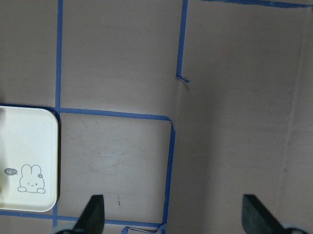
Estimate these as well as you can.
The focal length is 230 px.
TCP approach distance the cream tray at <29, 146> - 30.7 cm
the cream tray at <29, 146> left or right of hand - left
